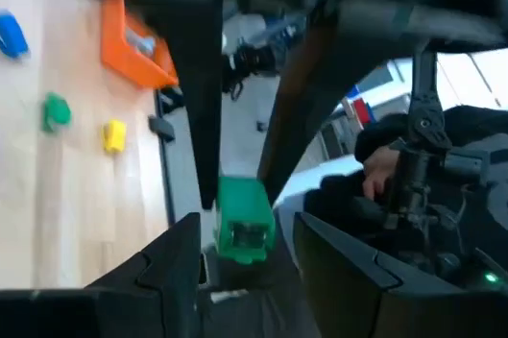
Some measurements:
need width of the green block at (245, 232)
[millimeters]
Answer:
Around 18 millimeters across.
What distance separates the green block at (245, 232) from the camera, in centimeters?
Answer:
Its depth is about 9.8 centimeters.
